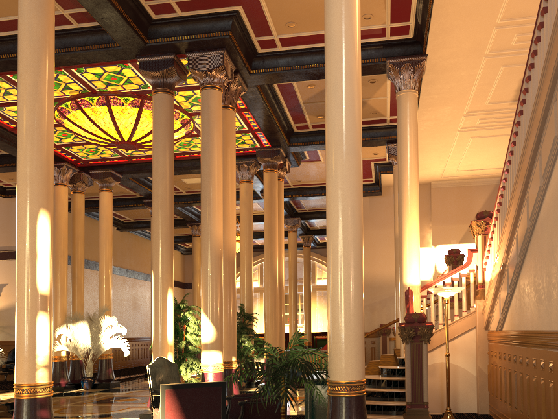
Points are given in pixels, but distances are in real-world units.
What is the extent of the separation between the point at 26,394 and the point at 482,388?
261 inches

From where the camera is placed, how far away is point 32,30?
6332mm

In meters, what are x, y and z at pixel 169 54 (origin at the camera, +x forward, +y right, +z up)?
(9.71, -1.78, 2.43)

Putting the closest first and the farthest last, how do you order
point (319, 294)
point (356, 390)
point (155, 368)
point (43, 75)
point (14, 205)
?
point (356, 390), point (43, 75), point (155, 368), point (14, 205), point (319, 294)

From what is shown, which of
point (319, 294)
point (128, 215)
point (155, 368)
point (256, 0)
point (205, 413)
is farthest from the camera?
point (319, 294)

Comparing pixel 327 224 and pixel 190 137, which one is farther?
pixel 190 137

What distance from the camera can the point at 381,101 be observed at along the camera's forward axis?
1240cm

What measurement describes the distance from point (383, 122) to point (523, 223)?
7.36m

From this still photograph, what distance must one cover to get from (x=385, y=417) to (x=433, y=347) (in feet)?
6.74

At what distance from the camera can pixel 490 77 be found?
11.6m

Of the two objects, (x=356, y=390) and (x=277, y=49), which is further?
(x=277, y=49)

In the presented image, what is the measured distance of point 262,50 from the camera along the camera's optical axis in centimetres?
1027

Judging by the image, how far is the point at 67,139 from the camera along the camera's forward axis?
14.4 metres

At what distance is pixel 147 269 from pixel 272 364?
23097mm

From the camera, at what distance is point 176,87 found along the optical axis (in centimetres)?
1163

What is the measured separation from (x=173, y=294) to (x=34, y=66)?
4.15 meters

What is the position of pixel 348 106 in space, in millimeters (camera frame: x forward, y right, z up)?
(5509, 639, 941)

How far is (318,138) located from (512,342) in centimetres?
810

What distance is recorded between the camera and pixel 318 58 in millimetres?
10259

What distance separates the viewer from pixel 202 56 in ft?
31.6

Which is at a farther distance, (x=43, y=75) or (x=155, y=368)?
(x=155, y=368)

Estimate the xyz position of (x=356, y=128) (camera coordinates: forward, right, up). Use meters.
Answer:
(5.50, 0.72, 0.74)

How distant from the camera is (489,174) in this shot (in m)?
18.3
